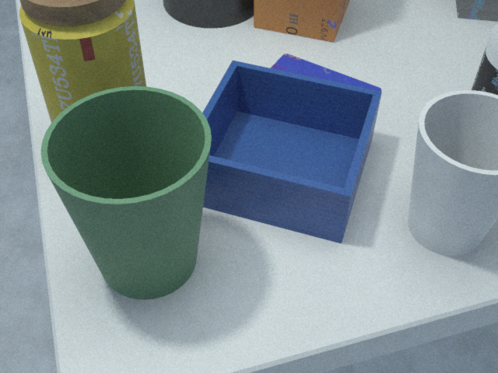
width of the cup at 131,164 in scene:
7.6 cm
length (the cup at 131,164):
11.3 cm
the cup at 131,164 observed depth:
36.8 cm
